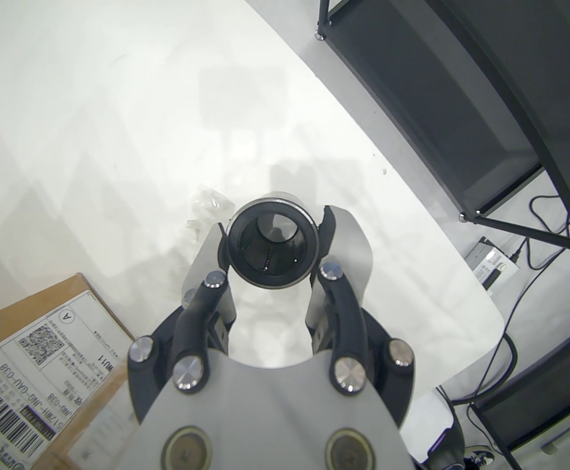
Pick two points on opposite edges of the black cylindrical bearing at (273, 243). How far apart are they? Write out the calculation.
True span ≈ 5.0 cm
Opposite edges: (273, 196), (273, 289)
Span in pixels = 289 - 196 = 93 px
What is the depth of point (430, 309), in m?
0.179
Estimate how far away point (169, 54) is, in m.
0.158
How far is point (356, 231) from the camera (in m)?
0.098
